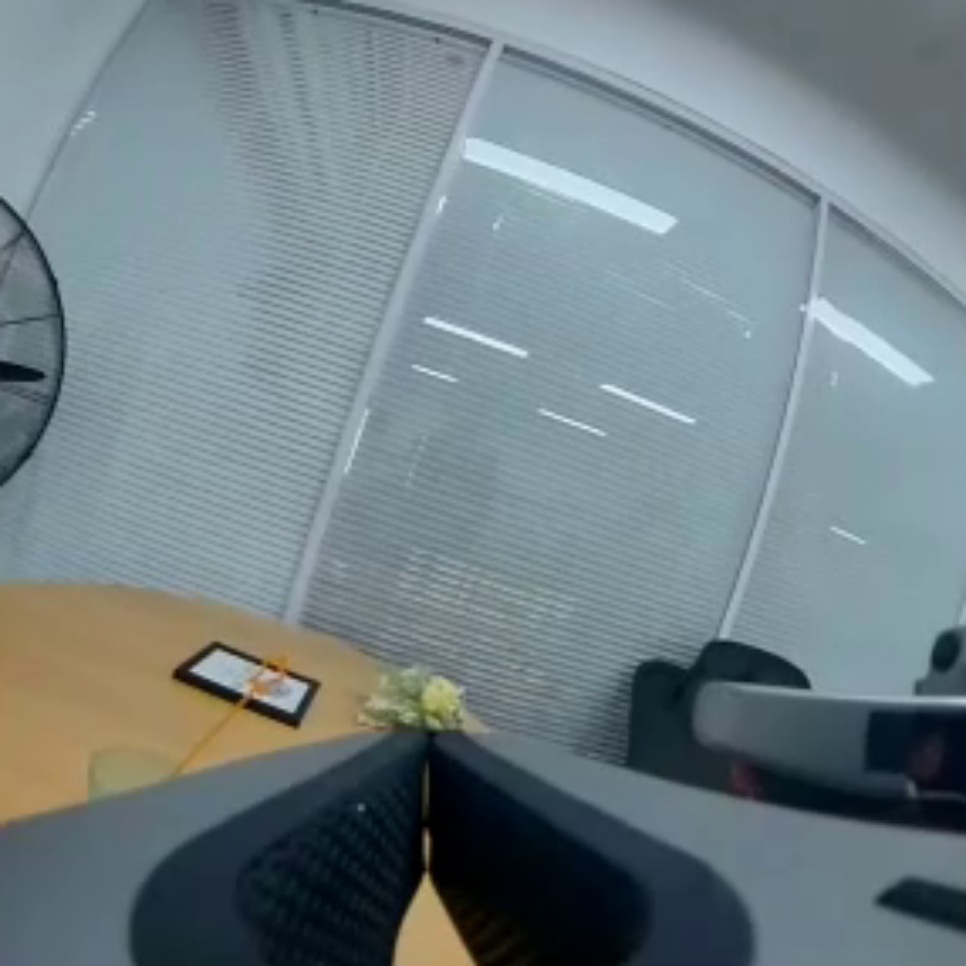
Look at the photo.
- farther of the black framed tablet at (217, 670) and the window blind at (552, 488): The window blind.
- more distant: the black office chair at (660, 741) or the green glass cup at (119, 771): The black office chair.
